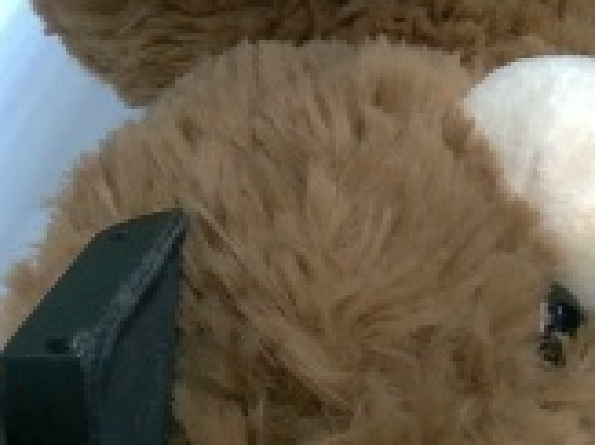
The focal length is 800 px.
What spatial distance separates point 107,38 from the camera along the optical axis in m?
0.17

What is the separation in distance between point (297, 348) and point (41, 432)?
1.11 inches

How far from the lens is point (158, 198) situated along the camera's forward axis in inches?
3.86

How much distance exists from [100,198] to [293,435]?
3.9 cm

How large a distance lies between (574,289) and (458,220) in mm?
16

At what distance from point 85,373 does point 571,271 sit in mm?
55

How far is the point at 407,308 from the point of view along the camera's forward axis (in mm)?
86

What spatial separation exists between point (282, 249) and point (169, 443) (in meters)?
0.02

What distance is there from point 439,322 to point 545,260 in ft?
0.05

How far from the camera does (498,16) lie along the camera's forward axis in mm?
146

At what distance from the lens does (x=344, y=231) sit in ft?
0.30

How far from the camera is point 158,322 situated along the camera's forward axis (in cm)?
8.4

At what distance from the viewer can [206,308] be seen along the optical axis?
0.09 m

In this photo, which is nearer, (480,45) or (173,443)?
(173,443)

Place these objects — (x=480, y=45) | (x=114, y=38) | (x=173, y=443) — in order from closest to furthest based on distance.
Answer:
(x=173, y=443) < (x=480, y=45) < (x=114, y=38)

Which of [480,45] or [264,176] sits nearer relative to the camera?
[264,176]

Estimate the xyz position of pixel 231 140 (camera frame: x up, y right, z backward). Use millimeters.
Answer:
(10, -8, -99)

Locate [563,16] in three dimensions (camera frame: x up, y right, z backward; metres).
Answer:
(0.039, 0.050, -0.147)

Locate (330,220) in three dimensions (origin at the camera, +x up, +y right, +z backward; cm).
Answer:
(0.0, 0.4, -9.2)

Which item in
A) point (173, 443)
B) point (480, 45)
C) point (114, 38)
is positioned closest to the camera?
point (173, 443)

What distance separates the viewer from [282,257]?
0.296ft

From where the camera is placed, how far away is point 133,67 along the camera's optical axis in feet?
0.56
